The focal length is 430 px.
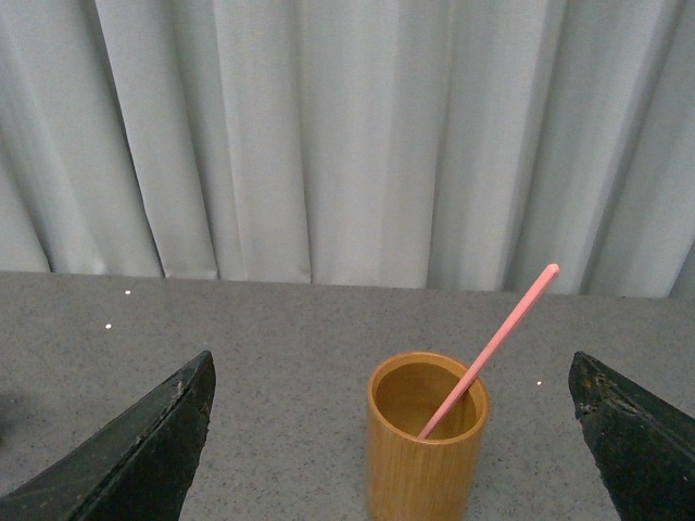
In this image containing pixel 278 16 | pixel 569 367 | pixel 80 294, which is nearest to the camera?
pixel 278 16

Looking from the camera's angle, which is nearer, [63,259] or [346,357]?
[346,357]

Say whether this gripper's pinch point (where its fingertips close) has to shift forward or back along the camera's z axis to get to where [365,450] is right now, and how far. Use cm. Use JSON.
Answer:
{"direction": "forward", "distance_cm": 29.9}

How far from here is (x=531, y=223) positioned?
0.629 metres

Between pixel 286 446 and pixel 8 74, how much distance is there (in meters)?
0.558

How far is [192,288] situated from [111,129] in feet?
0.765

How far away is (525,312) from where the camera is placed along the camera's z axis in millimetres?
282

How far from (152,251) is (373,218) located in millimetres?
326

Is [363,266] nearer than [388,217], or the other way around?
[388,217]

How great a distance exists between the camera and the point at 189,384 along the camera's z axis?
0.085 m

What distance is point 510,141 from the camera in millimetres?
529

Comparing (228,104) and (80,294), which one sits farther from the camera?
(80,294)

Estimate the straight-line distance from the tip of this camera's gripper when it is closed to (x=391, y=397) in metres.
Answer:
0.250

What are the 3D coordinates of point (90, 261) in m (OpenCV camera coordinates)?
(-0.394, -0.007, 0.656)

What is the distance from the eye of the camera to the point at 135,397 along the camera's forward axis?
45.3 cm

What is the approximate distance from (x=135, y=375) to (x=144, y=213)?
0.233 meters

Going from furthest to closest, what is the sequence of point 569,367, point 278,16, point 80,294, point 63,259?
1. point 63,259
2. point 80,294
3. point 569,367
4. point 278,16

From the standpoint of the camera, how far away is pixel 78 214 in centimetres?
61.5

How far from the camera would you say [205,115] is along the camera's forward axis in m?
0.545

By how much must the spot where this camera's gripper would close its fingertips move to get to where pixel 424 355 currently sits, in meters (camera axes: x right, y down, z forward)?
(0.049, 0.045, 0.226)

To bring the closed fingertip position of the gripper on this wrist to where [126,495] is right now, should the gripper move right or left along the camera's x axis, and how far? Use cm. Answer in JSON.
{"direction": "left", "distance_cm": 4.3}

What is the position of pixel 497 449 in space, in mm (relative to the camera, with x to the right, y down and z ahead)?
(139, 171, 399)

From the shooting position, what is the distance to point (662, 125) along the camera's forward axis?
54.1cm

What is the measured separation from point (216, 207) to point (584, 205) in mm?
498

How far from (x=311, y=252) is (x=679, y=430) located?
0.580 meters

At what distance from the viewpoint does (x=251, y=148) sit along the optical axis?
0.525 m

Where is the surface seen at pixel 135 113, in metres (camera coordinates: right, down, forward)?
(-0.251, -0.180, 0.506)
